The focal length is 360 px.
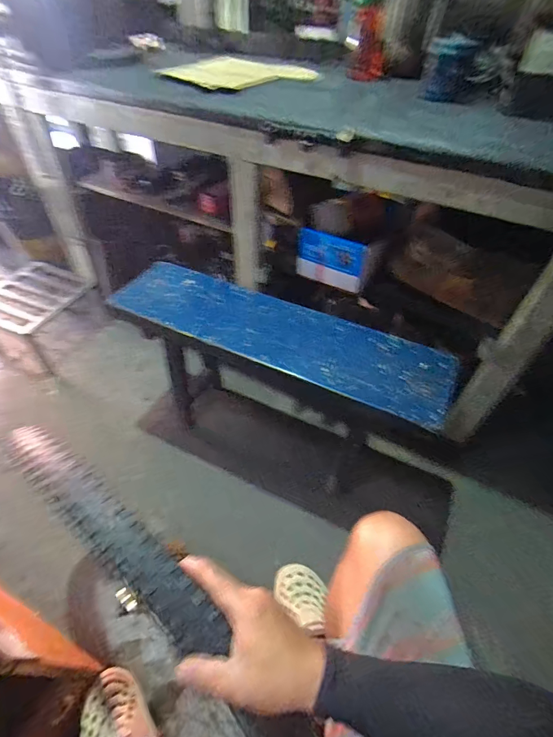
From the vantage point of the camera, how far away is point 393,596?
467 millimetres

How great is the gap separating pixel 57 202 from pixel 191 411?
904 mm

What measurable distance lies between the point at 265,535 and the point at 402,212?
3.100 ft

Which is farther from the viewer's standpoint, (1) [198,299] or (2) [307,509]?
(2) [307,509]

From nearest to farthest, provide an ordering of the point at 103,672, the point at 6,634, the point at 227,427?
the point at 6,634 → the point at 103,672 → the point at 227,427

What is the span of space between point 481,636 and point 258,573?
574 mm

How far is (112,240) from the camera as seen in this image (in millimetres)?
1425

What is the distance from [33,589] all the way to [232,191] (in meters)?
1.174

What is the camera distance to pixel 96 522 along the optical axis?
1.203 feet

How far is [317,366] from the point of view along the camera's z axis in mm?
815

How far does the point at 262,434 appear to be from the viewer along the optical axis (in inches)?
45.94

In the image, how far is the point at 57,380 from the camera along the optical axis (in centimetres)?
135.0

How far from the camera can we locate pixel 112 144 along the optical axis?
1.420 meters

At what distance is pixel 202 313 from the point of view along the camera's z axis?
905 millimetres

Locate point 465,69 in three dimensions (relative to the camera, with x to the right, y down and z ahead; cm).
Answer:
(40.8, -64.7, 78.5)

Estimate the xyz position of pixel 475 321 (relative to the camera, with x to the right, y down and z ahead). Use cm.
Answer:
(48.7, -11.5, 88.7)

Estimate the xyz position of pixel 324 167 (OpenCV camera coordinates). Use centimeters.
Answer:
(10.3, -43.3, 78.3)

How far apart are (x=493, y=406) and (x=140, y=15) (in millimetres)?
1575

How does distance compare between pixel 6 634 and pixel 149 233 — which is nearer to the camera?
pixel 6 634

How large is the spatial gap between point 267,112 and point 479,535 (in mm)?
1180

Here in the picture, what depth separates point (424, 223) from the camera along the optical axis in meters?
0.842

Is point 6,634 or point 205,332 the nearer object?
point 6,634

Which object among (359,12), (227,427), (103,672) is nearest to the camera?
(103,672)
